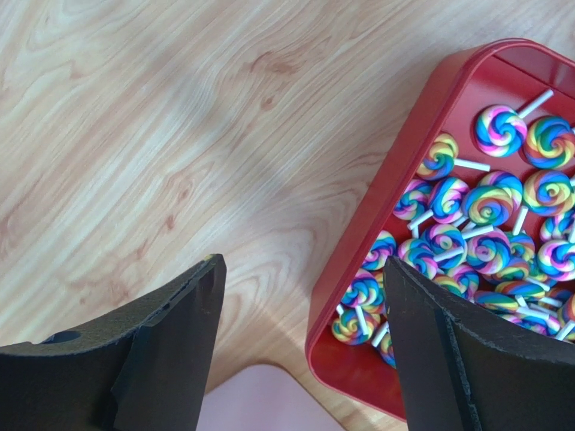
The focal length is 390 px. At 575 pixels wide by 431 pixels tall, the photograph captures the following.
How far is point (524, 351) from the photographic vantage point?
0.205 feet

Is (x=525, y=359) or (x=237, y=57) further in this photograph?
(x=237, y=57)

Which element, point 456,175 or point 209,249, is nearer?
point 456,175

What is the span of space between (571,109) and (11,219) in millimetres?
344

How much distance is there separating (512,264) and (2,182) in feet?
1.04

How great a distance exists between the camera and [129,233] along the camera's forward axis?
25.6cm

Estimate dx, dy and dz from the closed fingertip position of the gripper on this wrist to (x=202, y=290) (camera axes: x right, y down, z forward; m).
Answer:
(-0.032, 0.002, -0.032)

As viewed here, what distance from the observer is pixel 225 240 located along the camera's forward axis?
9.81 inches

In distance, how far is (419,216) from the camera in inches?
8.59

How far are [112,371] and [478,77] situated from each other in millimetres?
210

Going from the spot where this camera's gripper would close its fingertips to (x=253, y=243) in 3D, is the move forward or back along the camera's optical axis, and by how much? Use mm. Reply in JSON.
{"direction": "forward", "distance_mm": 99}

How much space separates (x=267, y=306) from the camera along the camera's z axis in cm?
26.0

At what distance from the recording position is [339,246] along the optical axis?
229mm

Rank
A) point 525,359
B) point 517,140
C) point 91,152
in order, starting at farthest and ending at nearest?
point 91,152, point 517,140, point 525,359

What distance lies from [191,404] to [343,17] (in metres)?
0.19

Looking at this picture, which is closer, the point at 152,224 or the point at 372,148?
the point at 372,148

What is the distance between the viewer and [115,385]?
6.6 cm

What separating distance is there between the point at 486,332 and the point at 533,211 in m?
0.17

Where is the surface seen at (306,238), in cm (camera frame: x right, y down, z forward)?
(1.2, 1.4, 24.2)

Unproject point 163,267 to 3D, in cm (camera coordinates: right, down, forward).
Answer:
(-8.2, 3.4, 26.1)

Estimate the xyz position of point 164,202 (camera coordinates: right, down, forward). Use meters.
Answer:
(-0.077, -0.008, 0.247)

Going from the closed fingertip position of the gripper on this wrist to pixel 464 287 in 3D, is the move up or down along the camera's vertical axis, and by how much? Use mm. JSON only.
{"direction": "down", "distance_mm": 23}

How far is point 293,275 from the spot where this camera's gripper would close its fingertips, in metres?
0.10

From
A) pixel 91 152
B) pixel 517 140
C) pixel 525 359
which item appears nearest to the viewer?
pixel 525 359

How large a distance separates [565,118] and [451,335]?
0.591 feet

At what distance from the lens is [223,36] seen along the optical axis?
0.694ft

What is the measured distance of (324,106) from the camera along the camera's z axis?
21.6cm
